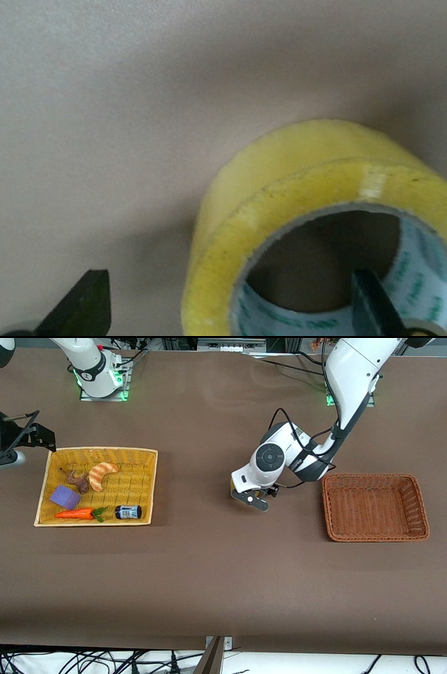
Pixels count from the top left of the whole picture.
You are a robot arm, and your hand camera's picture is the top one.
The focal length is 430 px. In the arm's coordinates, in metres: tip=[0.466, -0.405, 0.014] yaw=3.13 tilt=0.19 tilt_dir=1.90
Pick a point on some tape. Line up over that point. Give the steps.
Tape: pixel (342, 202)
Going straight down, the gripper lands at: (231, 280)
Error right in the picture ≈ 0.034 m
Error up in the picture ≈ 0.046 m
Picture right, in the arm's axes = (cos(yaw), sin(yaw)) = (cos(3.13), sin(3.13)) = (-1.000, 0.012)
Picture up, in the arm's axes = (-sin(yaw), cos(yaw)) = (-0.012, -1.000)
Move = error right * picture right + error up * picture up = 0.034 * (-1.000, 0.012) + 0.046 * (-0.012, -1.000) = (-0.035, -0.046) m
Goal = tip + move = (0.466, -0.405) + (-0.035, -0.046) = (0.431, -0.451) m
Distance to move = sqrt((-0.035)^2 + (-0.046)^2) = 0.058 m
Lined up to begin with (within 0.02 m)? 0.058 >= 0.02, so no
